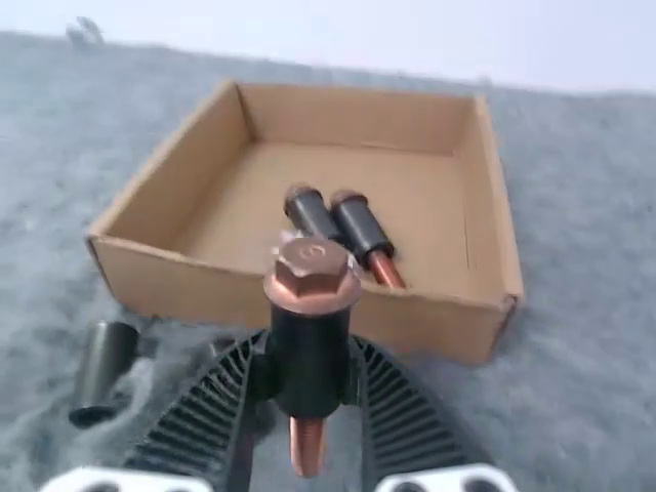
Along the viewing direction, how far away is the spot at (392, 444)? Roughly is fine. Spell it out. eight centimetres
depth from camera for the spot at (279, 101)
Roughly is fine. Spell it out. twenty-eight centimetres
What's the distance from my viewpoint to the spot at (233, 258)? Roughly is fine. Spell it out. twenty-two centimetres
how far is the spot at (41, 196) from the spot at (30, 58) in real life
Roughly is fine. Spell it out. twenty-four centimetres
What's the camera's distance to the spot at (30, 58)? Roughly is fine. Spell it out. forty-two centimetres
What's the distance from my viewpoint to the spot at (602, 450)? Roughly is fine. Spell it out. sixteen centimetres
